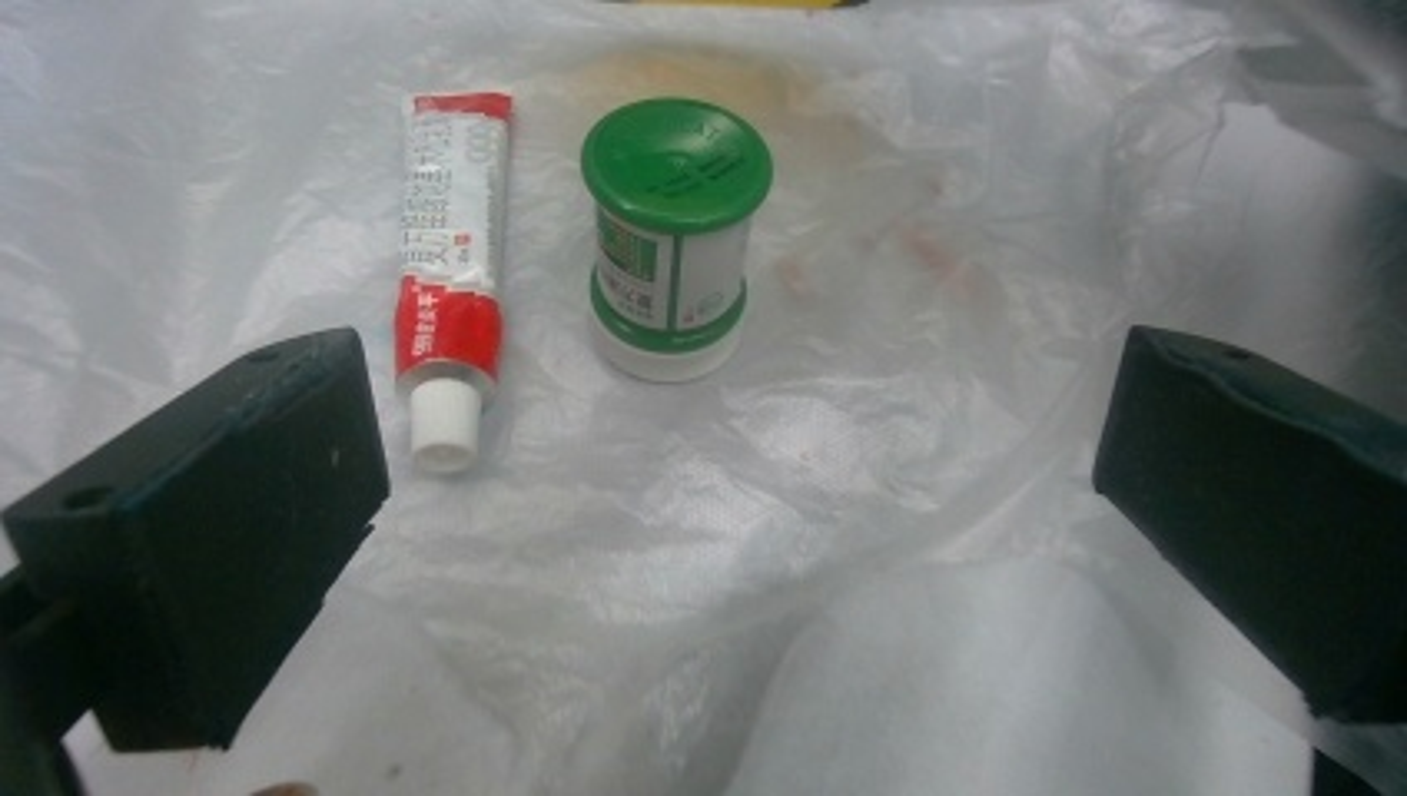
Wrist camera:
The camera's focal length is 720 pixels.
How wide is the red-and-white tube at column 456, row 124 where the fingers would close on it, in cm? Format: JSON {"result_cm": 2.2}
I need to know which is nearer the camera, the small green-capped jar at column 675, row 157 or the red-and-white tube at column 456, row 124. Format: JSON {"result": "small green-capped jar"}
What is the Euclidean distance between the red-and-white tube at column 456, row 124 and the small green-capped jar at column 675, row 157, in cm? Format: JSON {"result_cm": 9.5}
